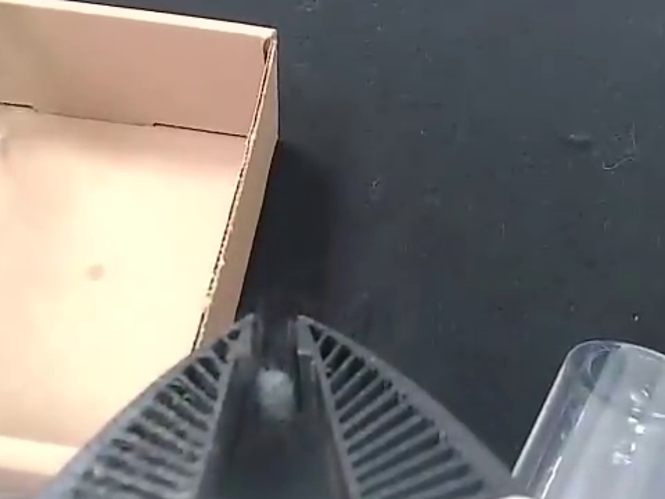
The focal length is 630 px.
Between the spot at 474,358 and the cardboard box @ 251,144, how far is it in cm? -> 10.2 cm
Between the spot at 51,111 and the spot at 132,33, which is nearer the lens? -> the spot at 132,33
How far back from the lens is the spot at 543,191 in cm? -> 24.9 cm
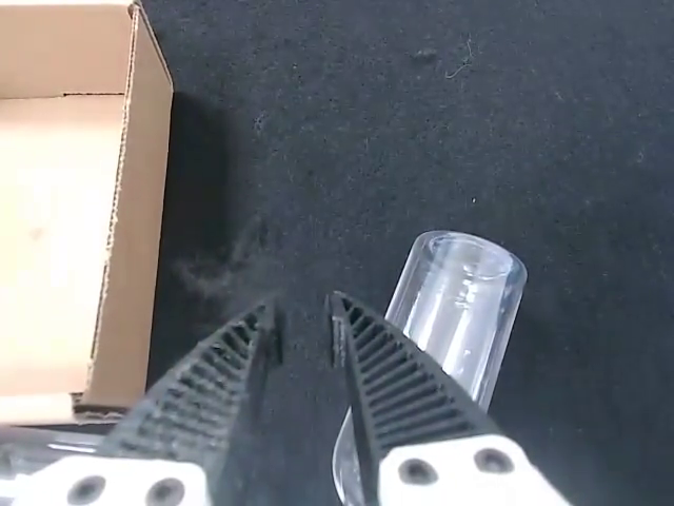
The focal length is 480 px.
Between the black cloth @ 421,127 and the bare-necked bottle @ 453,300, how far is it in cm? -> 9.7 cm
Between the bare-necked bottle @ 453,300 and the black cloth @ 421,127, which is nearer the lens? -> the bare-necked bottle
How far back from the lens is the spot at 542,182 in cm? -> 21.5 cm
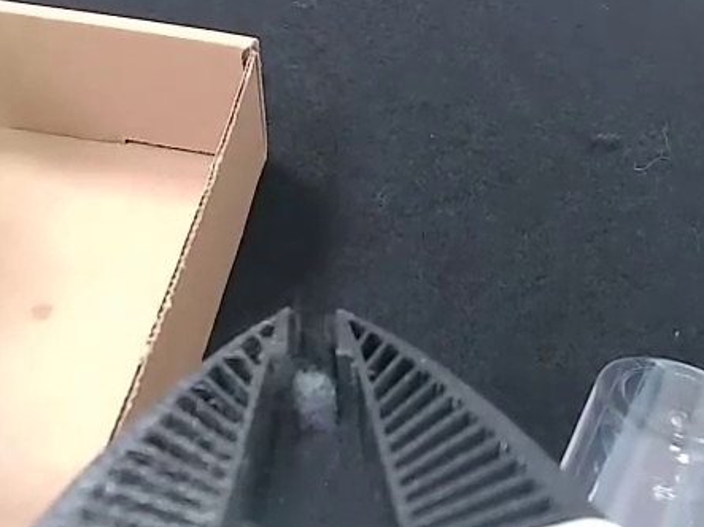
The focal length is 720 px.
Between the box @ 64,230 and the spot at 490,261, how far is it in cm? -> 14.0 cm
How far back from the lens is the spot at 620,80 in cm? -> 28.5 cm
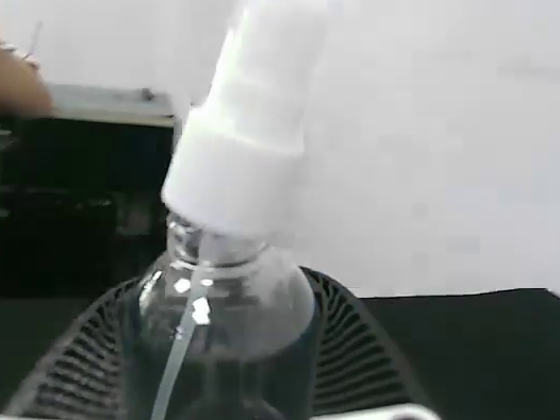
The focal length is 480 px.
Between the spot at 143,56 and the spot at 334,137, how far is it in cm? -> 120.6 cm
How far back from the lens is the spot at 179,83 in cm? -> 173.3 cm
